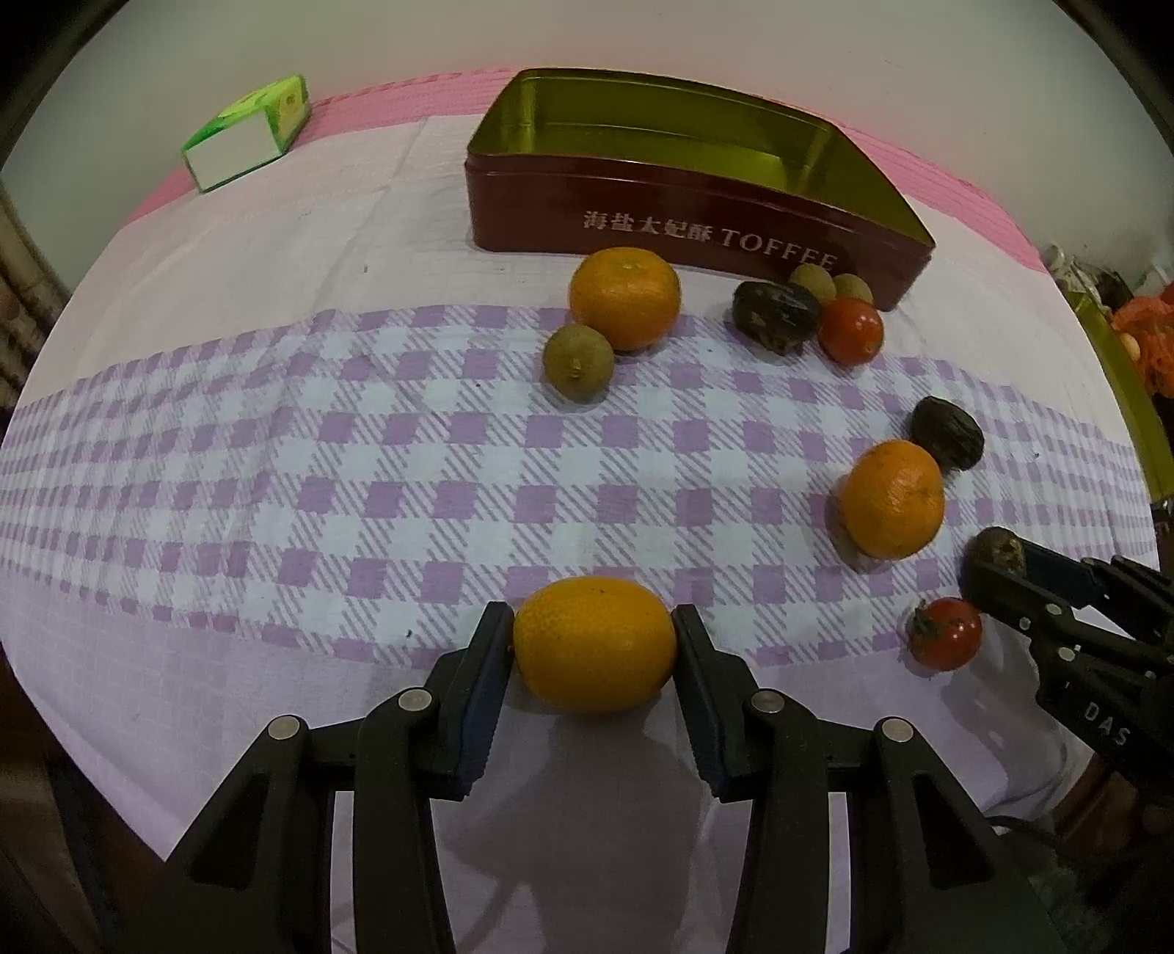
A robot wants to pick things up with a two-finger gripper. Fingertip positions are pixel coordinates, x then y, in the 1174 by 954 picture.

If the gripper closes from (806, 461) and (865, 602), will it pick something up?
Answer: No

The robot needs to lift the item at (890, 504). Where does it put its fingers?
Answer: [[837, 440], [912, 588]]

